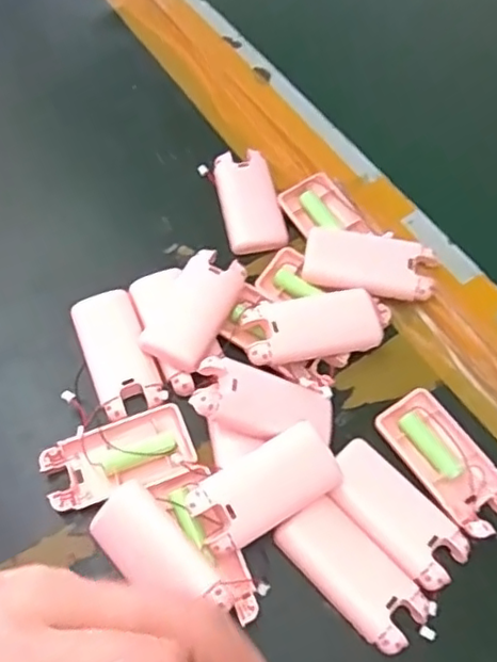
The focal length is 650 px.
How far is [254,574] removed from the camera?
400 mm

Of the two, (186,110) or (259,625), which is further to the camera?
(186,110)

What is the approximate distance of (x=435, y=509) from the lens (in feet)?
1.387

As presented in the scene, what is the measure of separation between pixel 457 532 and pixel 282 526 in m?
0.108

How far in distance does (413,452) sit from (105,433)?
7.98 inches

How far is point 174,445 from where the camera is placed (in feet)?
1.383

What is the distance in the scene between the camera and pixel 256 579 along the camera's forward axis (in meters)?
0.397

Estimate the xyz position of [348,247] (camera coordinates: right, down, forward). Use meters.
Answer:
(0.072, -0.062, 0.484)

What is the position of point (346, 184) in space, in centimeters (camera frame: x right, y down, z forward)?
(7.7, -11.7, 52.2)

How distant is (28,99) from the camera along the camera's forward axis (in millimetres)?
558

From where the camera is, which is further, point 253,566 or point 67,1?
point 67,1

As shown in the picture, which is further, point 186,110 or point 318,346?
point 186,110

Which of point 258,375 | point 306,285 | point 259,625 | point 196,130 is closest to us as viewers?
point 259,625

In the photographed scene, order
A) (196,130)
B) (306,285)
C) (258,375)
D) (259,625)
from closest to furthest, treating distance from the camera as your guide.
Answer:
(259,625) → (258,375) → (306,285) → (196,130)

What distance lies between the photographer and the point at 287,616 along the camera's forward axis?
39.5cm

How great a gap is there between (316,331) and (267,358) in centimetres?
3.9

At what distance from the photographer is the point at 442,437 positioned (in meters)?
0.441

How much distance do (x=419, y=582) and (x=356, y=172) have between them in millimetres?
306

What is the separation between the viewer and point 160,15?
0.590 m

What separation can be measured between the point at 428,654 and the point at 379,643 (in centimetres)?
3.2

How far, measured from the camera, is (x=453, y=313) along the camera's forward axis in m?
0.476

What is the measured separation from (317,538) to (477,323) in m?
0.191

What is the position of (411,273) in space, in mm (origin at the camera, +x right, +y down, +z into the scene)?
(115, -42, 473)
